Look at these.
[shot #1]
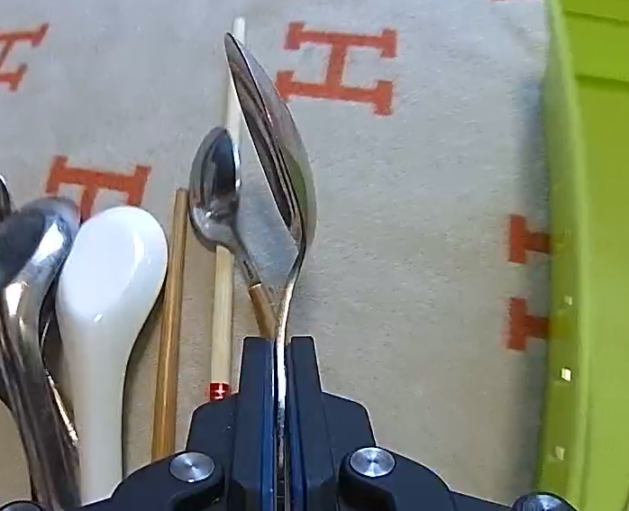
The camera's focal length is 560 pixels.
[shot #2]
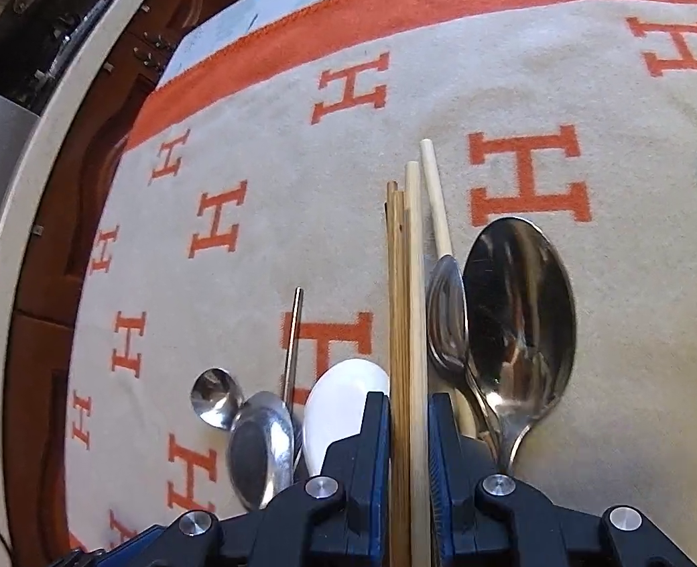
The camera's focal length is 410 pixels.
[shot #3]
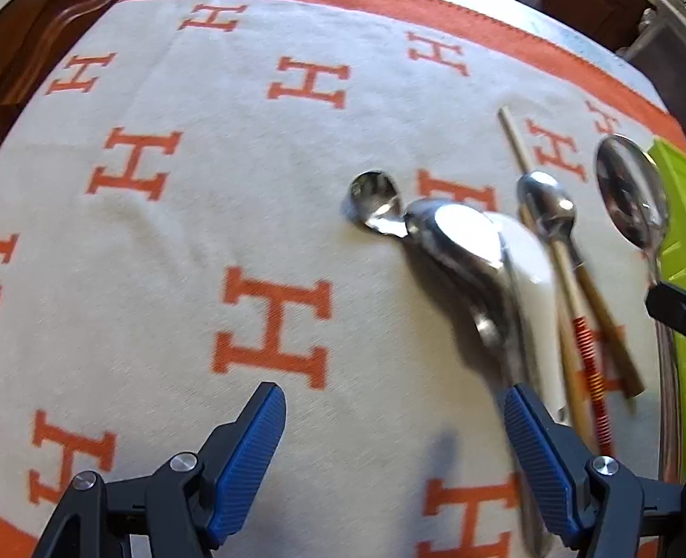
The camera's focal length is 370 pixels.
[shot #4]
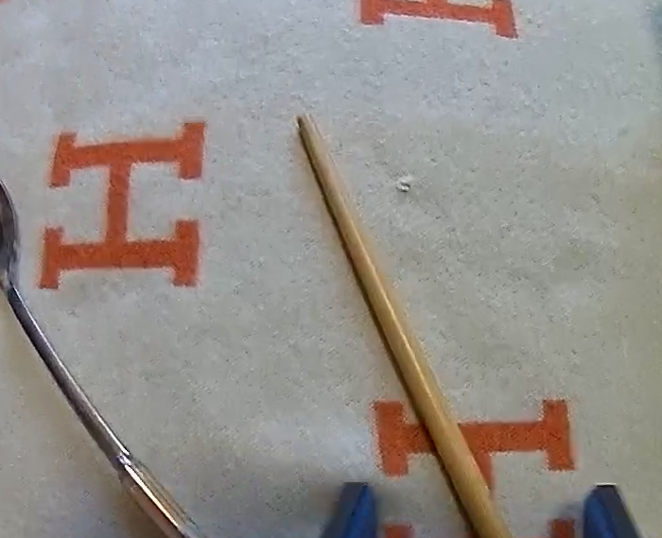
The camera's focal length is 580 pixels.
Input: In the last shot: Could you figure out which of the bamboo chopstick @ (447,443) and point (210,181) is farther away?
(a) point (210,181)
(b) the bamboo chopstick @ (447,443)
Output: a
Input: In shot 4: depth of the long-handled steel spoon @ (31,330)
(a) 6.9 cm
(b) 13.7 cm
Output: b
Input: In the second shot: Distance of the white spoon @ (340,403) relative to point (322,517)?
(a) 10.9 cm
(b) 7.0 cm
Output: b
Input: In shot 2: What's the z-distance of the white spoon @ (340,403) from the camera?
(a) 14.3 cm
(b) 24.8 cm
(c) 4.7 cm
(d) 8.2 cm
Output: a
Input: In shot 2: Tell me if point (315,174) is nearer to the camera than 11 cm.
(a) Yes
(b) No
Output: b
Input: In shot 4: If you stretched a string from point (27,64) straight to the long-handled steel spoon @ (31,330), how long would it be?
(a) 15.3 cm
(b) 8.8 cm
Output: b
